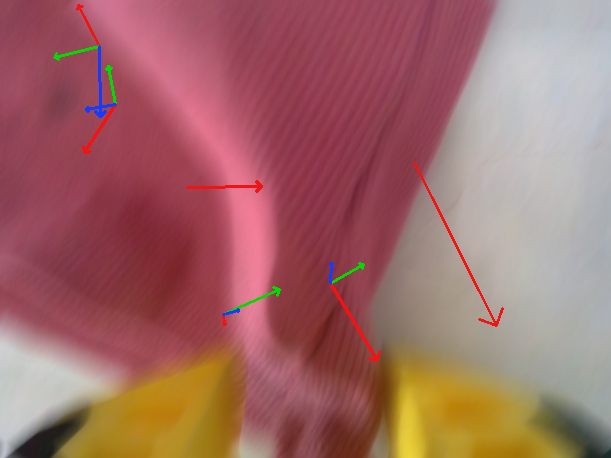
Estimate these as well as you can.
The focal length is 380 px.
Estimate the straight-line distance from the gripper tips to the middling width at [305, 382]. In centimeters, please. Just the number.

0.6

